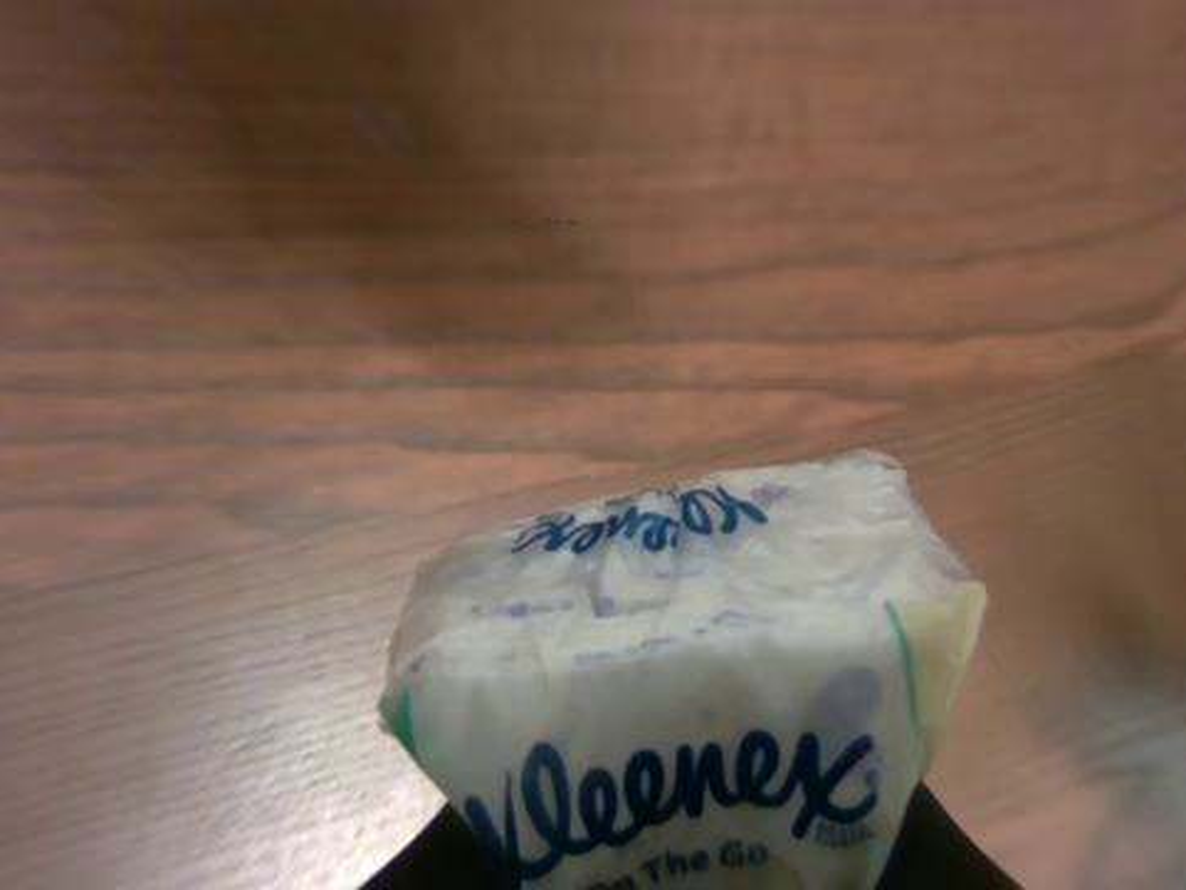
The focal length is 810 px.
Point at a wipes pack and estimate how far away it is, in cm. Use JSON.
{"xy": [683, 651], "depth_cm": 6.4}
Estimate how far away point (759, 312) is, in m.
0.249
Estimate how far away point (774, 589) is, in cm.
6.9
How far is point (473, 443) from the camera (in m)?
0.216
